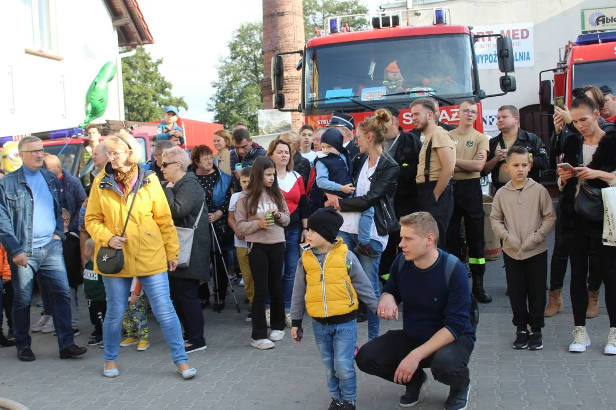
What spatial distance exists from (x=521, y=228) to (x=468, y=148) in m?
1.72

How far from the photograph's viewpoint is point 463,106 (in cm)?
771

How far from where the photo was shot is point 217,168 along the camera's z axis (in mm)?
7973

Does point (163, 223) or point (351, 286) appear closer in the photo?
point (351, 286)

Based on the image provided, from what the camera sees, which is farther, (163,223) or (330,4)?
(330,4)

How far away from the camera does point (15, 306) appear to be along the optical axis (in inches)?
263

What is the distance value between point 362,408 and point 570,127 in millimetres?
3227

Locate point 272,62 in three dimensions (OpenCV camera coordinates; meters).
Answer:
(-0.55, -2.24, 11.27)

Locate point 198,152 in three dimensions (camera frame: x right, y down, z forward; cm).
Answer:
(-118, -56, 775)

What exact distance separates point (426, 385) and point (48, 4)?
1758cm

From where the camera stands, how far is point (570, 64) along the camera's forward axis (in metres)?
12.1

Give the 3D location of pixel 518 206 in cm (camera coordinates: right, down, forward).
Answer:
(181, 2, 616)

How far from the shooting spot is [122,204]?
19.1 ft

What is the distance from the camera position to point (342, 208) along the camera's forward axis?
6406mm

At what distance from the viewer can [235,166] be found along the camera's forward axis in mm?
8344

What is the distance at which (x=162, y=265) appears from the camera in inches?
233

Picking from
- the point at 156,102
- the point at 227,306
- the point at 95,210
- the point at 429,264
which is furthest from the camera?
the point at 156,102

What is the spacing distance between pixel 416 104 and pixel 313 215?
8.68 feet

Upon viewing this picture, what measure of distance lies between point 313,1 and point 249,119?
15.0 m

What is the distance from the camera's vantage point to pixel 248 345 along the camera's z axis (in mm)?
6758

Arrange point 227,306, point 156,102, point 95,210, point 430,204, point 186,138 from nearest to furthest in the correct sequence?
point 95,210
point 430,204
point 227,306
point 186,138
point 156,102

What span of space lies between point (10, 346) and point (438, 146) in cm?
477

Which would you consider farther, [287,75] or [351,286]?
[287,75]
